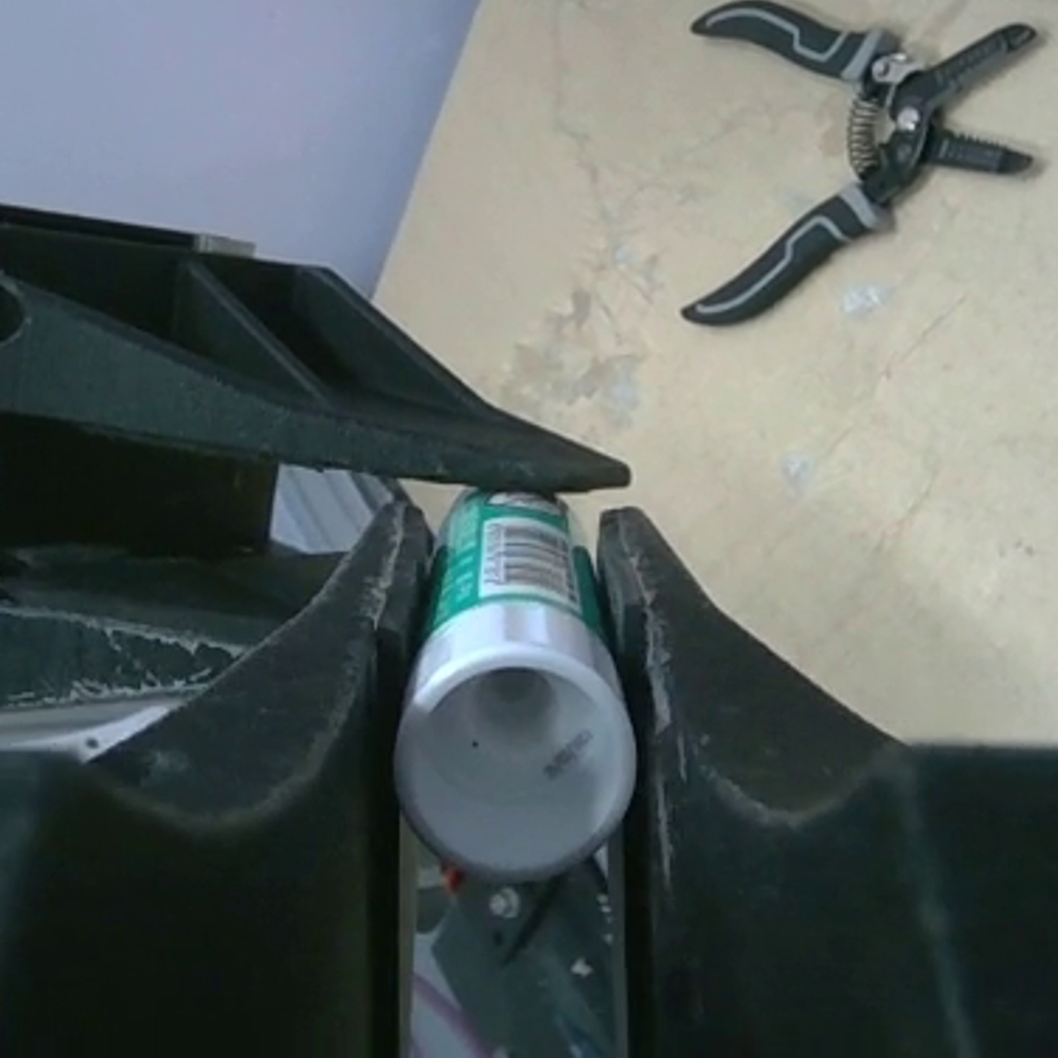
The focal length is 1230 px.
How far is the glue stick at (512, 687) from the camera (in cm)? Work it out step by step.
Real span ≈ 1.7 cm
Edges: (406, 687), (620, 687)
Span in pixels = 620 − 406 = 214 px
Depth = focal length × real span / span in pixels = 1230 × 1.7 / 214 = 9.8 cm
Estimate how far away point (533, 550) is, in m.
0.125
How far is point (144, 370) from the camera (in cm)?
14.9
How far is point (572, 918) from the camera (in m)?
0.549
